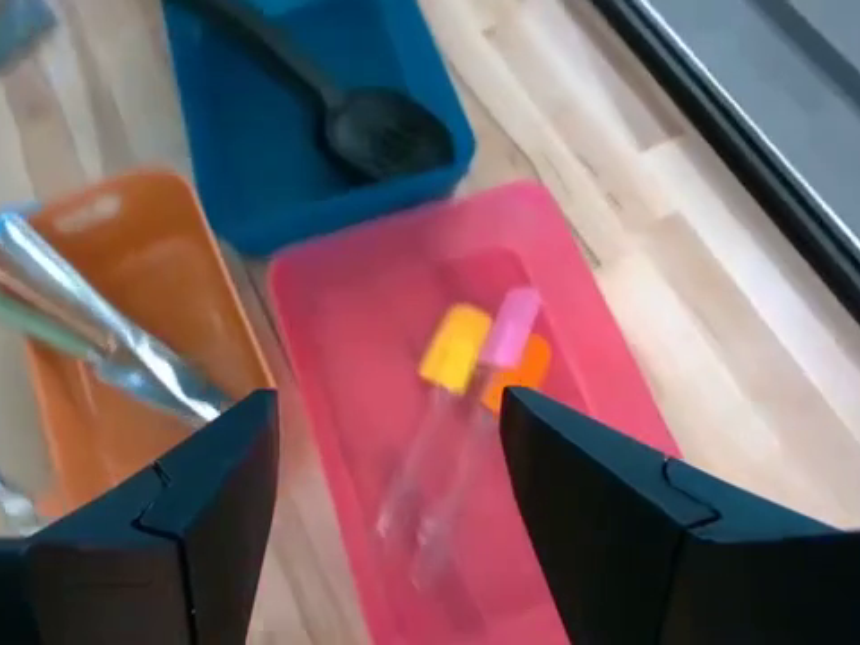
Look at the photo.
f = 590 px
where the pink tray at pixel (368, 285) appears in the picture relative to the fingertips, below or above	above
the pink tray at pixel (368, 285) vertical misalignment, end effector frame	2.8 inches down
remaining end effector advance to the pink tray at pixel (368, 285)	12.0 inches
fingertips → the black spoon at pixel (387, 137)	13.8 inches
